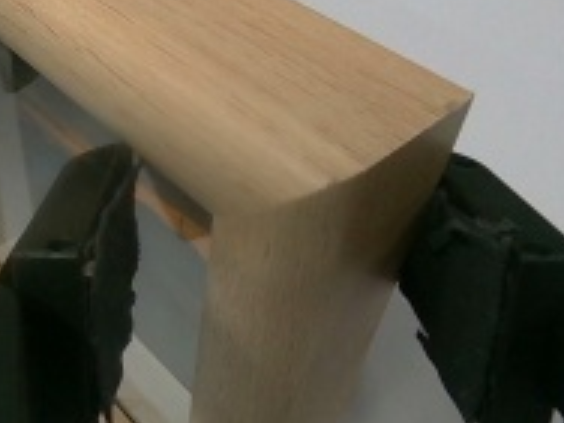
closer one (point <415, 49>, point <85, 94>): point <85, 94>
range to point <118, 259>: 8 centimeters
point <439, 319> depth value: 9 centimeters
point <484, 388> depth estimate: 8 centimeters
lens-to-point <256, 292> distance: 7 centimeters
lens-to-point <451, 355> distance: 9 centimeters
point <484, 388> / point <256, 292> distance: 3 centimeters
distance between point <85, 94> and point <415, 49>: 21 centimeters
